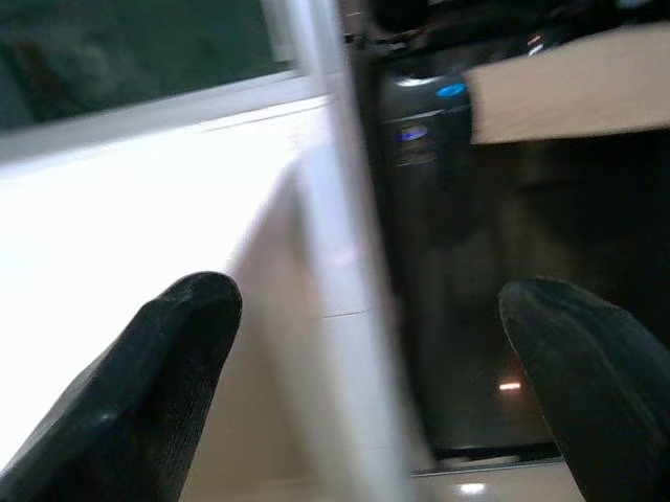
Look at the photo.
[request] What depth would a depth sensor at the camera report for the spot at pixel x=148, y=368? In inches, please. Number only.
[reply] 2.4
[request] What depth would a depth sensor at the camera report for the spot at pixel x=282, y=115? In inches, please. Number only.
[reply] 18.2
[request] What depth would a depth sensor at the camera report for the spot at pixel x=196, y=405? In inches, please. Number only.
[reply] 3.0
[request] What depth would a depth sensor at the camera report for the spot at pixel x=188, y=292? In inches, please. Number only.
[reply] 3.2
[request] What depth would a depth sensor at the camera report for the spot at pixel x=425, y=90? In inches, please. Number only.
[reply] 22.7
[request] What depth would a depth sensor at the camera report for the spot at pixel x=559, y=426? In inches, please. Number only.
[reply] 3.1
